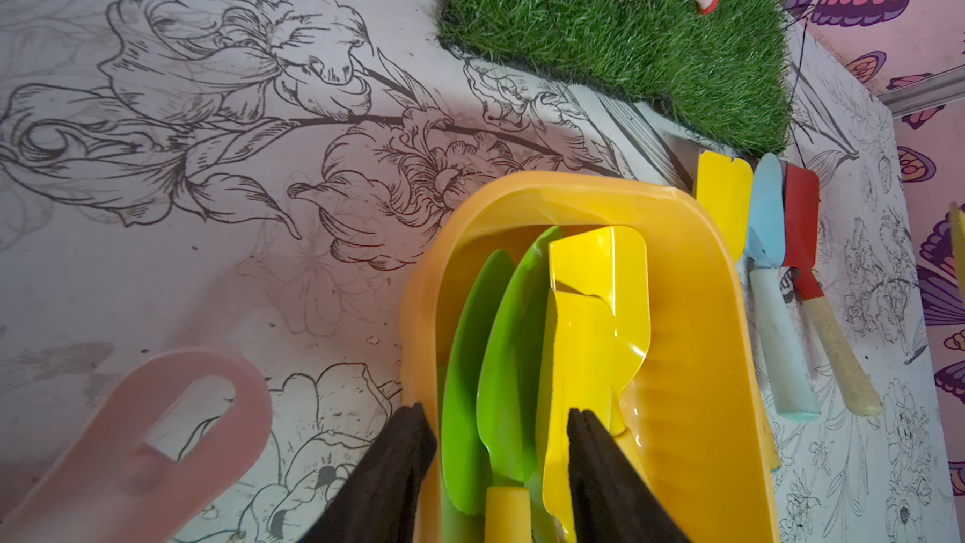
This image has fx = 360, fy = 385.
> whats the distance to the pink lid at pixel [112, 455] from the gripper fingers
Answer in a sentence.
The pink lid at pixel [112, 455] is located 11.3 cm from the end effector's fingertips.
